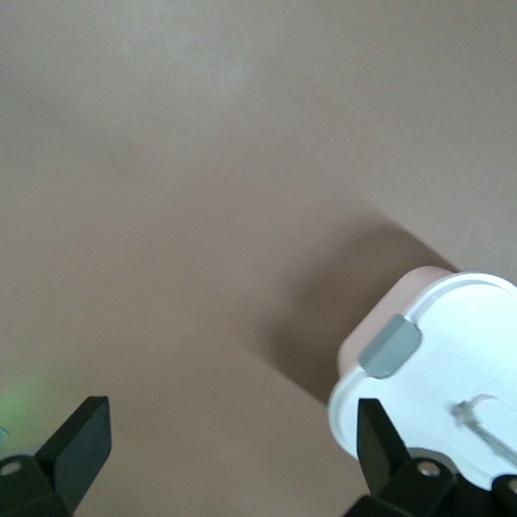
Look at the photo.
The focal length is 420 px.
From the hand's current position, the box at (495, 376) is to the right.
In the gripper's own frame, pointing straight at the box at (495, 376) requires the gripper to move down.
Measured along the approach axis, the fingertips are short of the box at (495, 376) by 248 mm.
